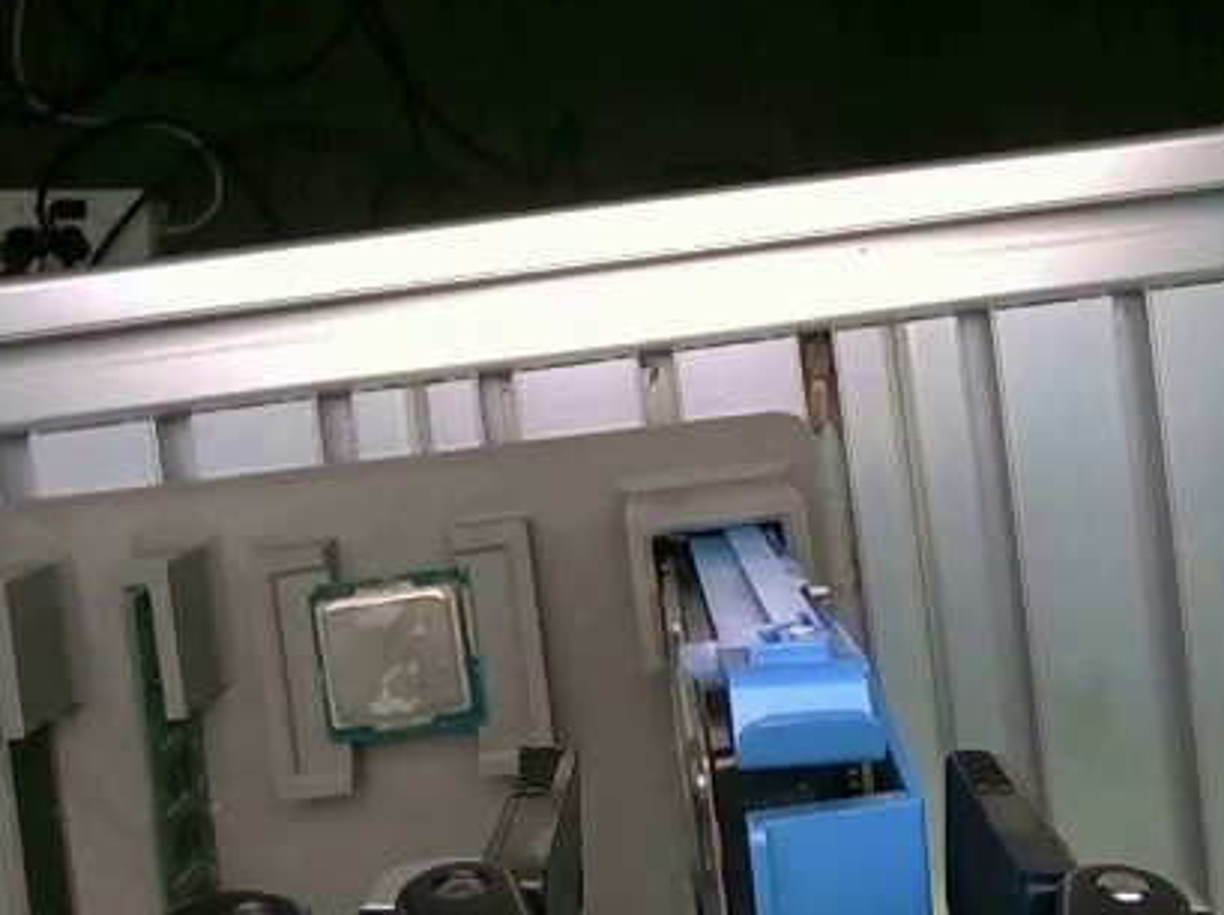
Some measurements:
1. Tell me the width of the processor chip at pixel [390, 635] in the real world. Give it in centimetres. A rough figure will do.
around 3 cm
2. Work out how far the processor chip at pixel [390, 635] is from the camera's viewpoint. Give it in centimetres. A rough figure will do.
around 27 cm
